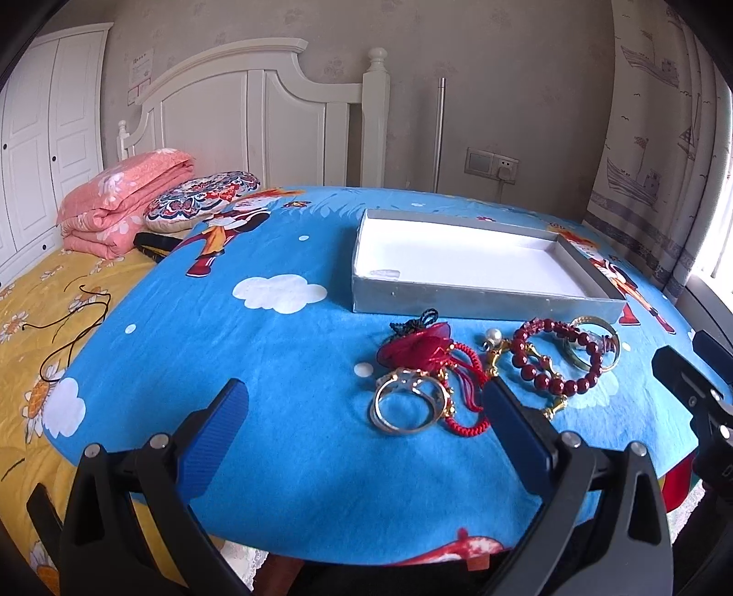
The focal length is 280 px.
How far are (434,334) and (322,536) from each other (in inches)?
4.87

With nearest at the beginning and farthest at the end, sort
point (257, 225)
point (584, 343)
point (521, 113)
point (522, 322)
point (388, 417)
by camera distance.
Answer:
1. point (388, 417)
2. point (584, 343)
3. point (522, 322)
4. point (257, 225)
5. point (521, 113)

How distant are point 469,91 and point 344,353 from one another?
890mm

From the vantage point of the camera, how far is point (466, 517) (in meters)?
0.100

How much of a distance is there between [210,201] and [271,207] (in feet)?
0.966

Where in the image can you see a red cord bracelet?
(466, 394)

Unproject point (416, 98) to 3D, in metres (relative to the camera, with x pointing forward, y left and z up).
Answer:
(0.708, -0.160, 0.637)

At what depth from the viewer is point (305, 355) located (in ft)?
0.613

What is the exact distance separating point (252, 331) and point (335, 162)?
81.0cm

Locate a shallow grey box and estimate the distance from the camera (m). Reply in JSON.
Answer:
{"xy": [485, 305], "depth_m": 0.214}

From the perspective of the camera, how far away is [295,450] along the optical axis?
13.1 centimetres

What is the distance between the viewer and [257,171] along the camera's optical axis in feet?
3.046

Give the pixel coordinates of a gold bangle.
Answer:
(596,342)

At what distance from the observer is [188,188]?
684 millimetres

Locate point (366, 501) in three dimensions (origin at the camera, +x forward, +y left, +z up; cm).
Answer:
(11.0, -0.1, -9.5)

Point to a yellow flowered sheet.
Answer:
[41, 302]

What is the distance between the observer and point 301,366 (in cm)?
17.9

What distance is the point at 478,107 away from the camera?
67.4 centimetres

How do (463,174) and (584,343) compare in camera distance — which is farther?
(463,174)

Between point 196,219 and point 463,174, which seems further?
point 463,174

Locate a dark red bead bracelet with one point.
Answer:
(551, 360)

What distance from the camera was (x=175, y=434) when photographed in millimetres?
66
